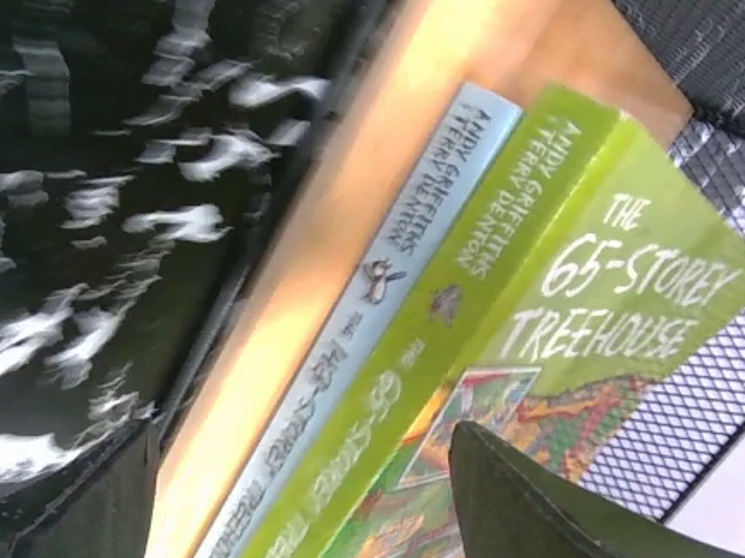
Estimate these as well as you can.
Q1. Would the orange-brown shelf board at (500, 11) need to move right or left in this photo to end up aligned with the gripper?
A1. left

Q2. Which way do you shift the gripper sideways to narrow the gap between it and the lime green book?
A2. right

Q3. As the frame is displayed, does the orange-brown shelf board at (500, 11) sit down or up from the lime green book?
A3. up

Q4. Would the gripper's fingertips pass the orange-brown shelf board at (500, 11) on a forward move of 20 cm?
A4. Yes

